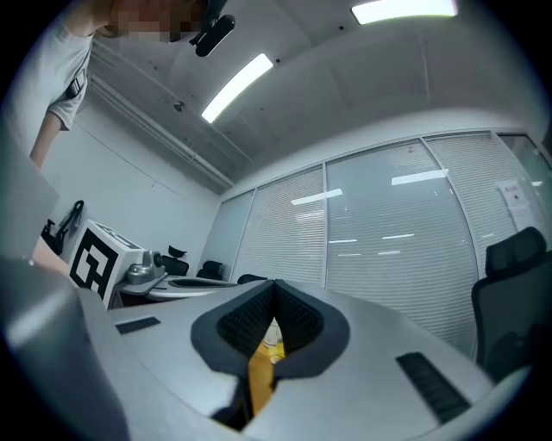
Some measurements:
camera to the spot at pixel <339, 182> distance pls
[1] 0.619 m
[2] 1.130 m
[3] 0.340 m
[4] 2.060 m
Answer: [2]
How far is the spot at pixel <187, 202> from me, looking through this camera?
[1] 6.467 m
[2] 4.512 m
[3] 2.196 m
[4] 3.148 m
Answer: [3]
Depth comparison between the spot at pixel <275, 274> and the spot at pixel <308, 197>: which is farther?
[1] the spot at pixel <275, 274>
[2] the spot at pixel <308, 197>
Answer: [2]
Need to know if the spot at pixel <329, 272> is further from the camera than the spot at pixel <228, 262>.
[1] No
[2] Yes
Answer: [1]
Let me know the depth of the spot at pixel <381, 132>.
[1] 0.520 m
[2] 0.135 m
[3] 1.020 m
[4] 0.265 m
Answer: [3]
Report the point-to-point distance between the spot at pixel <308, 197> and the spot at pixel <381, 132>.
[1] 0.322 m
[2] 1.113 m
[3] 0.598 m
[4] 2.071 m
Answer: [2]
